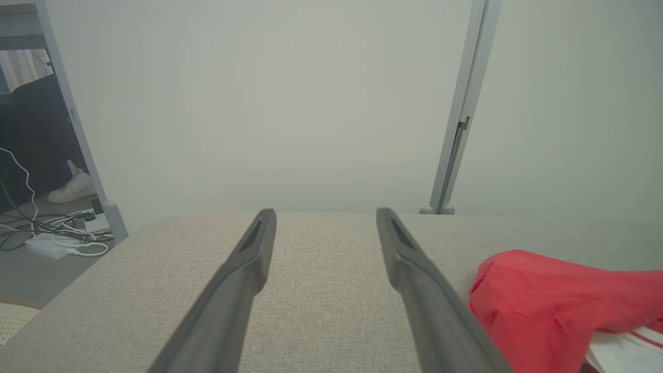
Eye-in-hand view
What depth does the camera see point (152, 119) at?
approx. 64.2 centimetres
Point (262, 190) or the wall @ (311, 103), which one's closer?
the wall @ (311, 103)
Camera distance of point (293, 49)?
approx. 58.5 centimetres
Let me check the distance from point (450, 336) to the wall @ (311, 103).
approx. 64.6 centimetres
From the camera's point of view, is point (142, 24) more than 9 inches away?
yes
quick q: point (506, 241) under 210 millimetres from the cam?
no
